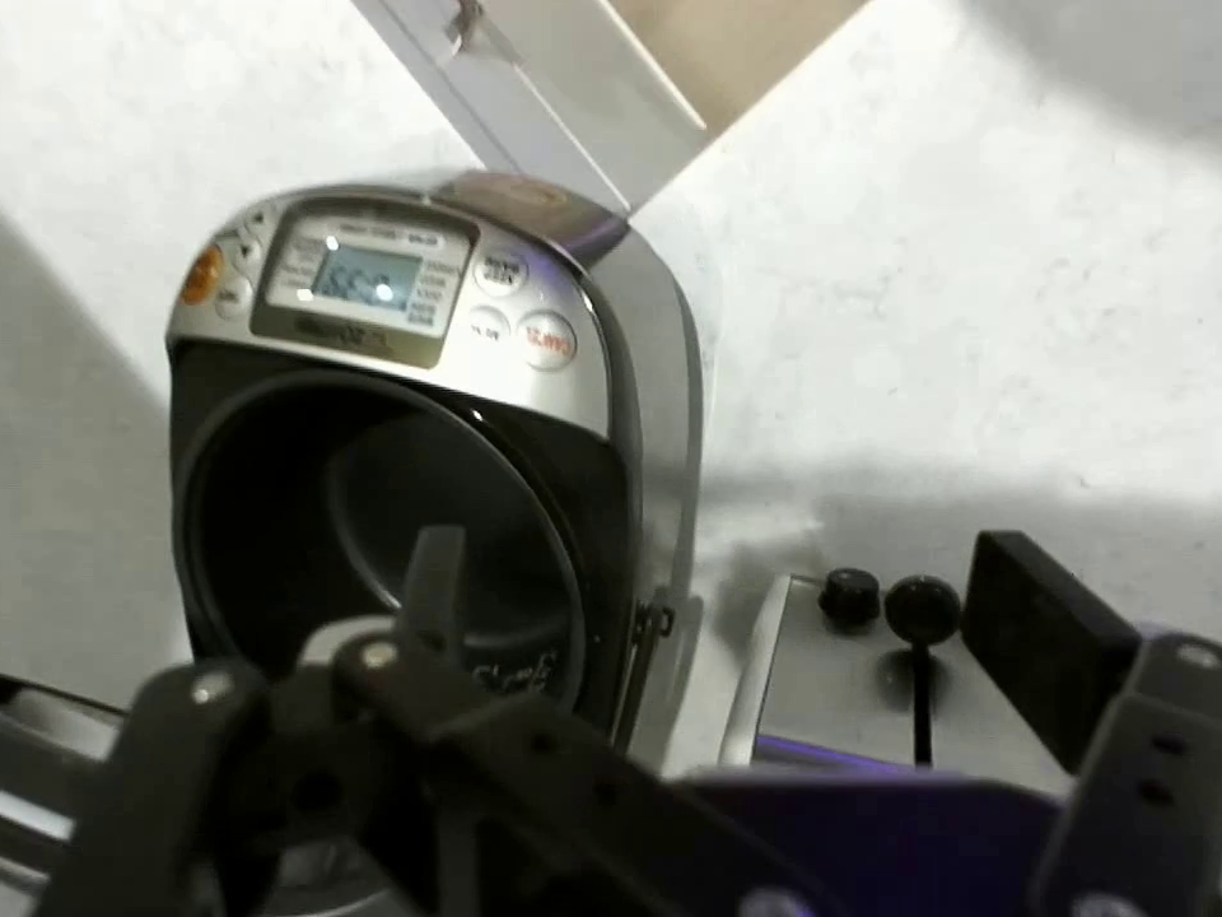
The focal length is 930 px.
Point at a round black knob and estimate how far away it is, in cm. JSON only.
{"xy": [923, 603], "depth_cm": 41.8}
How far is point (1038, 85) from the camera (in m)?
0.41
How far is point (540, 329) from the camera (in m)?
0.34
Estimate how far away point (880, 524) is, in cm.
49.9
